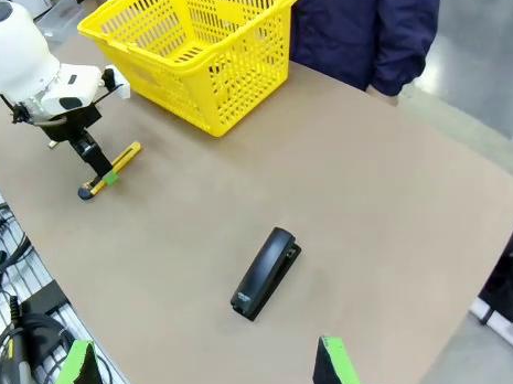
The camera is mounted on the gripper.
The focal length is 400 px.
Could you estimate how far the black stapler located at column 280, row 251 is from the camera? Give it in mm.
about 483 mm
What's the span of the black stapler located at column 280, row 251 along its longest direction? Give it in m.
about 0.117 m
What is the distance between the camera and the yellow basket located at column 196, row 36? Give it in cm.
about 83.0 cm
